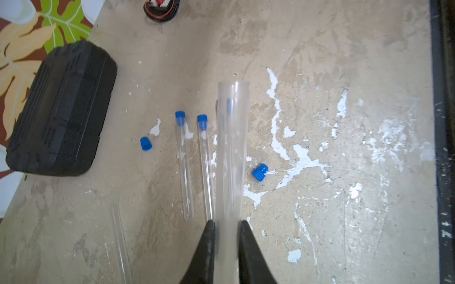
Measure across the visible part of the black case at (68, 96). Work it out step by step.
Real size ≈ 24.2 cm
Opposite edges: (43, 175), (87, 40)
Size in the image = √((87 - 43)² + (175 - 40)²) = 142 px
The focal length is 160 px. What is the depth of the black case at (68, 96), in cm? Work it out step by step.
Distance = focal length · real size / size in the image = 160 · 24.2 / 142 = 27.3 cm
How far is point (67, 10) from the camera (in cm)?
40.9
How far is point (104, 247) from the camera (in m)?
0.26
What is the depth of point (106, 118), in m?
0.33
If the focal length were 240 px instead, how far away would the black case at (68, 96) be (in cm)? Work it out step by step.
Distance = focal length · real size / size in the image = 240 · 24.2 / 142 = 40.9 cm
